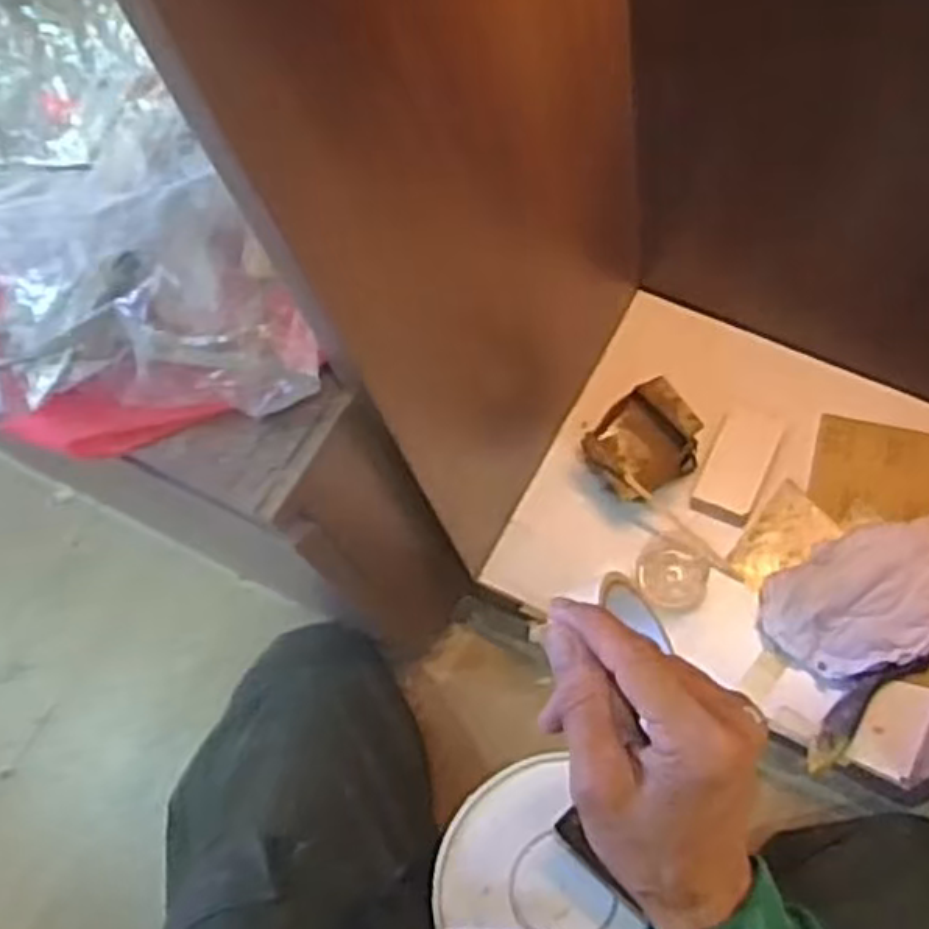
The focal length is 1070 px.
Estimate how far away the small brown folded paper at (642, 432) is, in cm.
93.5
